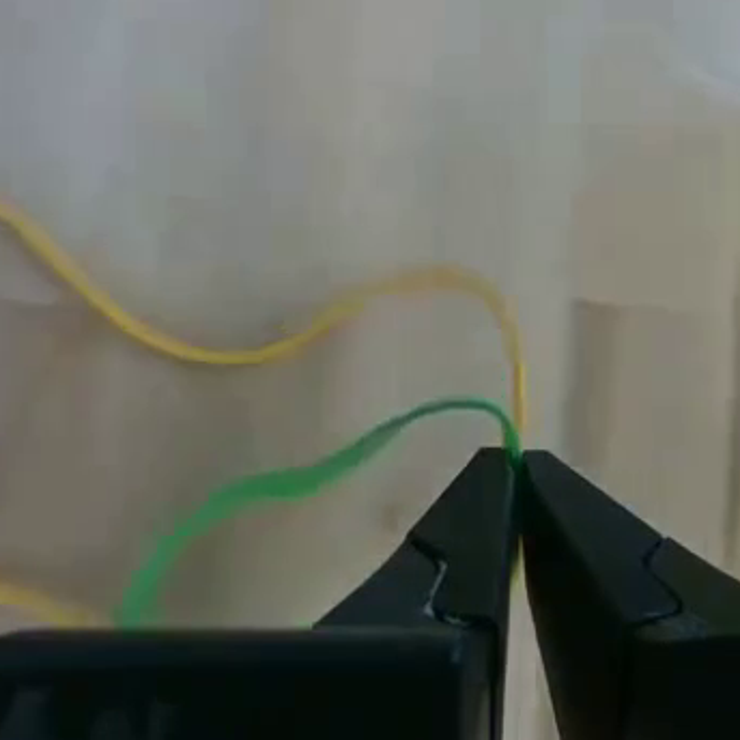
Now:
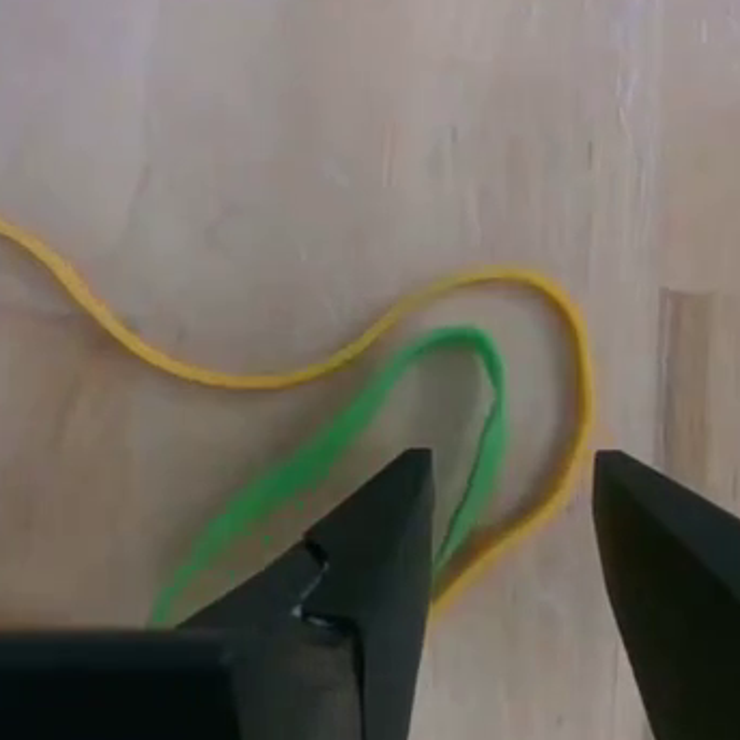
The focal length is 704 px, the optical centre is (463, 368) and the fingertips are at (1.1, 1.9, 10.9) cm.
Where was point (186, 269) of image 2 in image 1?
[152, 256]
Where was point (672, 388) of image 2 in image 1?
[580, 386]
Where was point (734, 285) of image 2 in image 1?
[633, 298]
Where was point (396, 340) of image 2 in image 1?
[350, 326]
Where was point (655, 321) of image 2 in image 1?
[567, 327]
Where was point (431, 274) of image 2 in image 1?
[379, 271]
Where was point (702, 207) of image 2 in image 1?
[609, 229]
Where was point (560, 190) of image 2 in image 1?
[489, 206]
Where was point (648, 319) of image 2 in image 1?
[561, 325]
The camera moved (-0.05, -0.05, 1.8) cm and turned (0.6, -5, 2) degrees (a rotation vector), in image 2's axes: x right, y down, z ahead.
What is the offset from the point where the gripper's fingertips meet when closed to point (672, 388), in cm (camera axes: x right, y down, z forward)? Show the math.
Match in image 1: (580, 386)
Lens distortion: small
With the camera's turn undone = (580, 386) rotated by (-0.6, 5, -2) degrees = (645, 389)
Parallax in x = 645 - 672 = -27 px
Pixels from centre = 645 - 463 = 182 px
Depth = (focal length × move right - pixels from centre × move ahead) / parallax = (704 × (-0.05) - 182 × 1.8) / (-27) = (-35.2 - 327.6) / (-27) = -362.8 / (-27) = 13.4 cm
Right of the camera = (x - centre x) × depth / focal length = (672 - 463) × 13.4 / 704 = 4.0 cm
Down from the camera = (y - centre y) × depth / focal length = (388 - 368) × 13.4 / 704 = 0.4 cm
From the fingertips = (right, down, depth) - fingertips = (4.0, 0.4, 13.4) - (1.1, 1.9, 10.9) = (2.9, -1.5, 2.5) cm
Between the fingers? no
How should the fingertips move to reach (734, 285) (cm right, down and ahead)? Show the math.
Match in image 1: (633, 298)
Lens distortion: small
With the camera's turn undone = (633, 298) rotated by (-0.6, 5, -2) degrees = (697, 297)
Parallax in x = 697 - 734 = -37 px
Pixels from centre = 697 - 463 = 234 px
Depth = (focal length × move right - pixels from centre × move ahead) / parallax = (704 × (-0.05) - 234 × 1.8) / (-37) = (-35.2 - 421.2) / (-37) = -456.4 / (-37) = 12.3 cm
Right of the camera = (x - centre x) × depth / focal length = (734 - 463) × 12.3 / 704 = 4.7 cm
Down from the camera = (y - centre y) × depth / focal length = (285 - 368) × 12.3 / 704 = -1.5 cm
From the fingertips = (right, down, depth) - fingertips = (4.7, -1.5, 12.3) - (1.1, 1.9, 10.9) = (3.6, -3.4, 1.4) cm
Between the fingers? no
